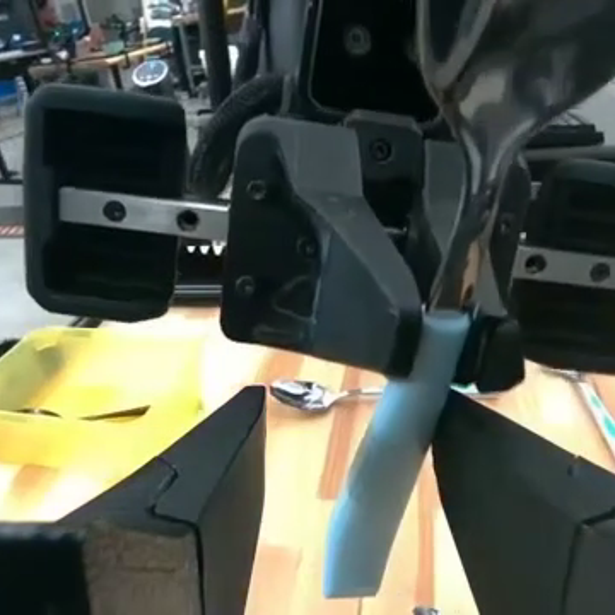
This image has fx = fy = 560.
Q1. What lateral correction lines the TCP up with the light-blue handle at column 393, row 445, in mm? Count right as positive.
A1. 7

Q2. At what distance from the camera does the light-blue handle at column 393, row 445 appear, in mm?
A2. 98

